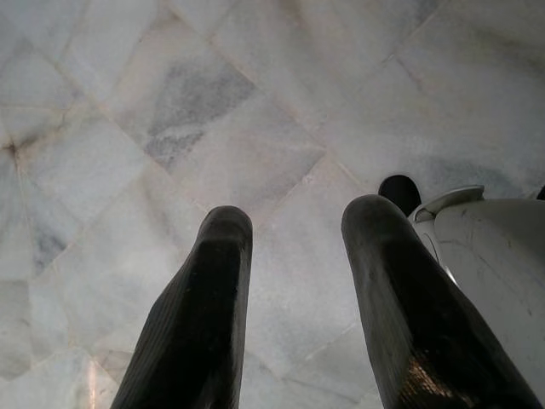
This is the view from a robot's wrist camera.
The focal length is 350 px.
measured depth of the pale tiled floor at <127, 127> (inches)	27.4
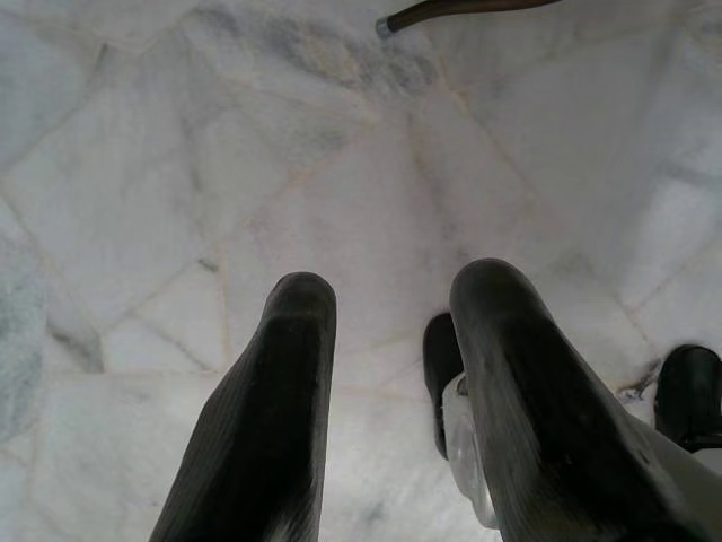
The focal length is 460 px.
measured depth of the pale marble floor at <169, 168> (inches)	26.1
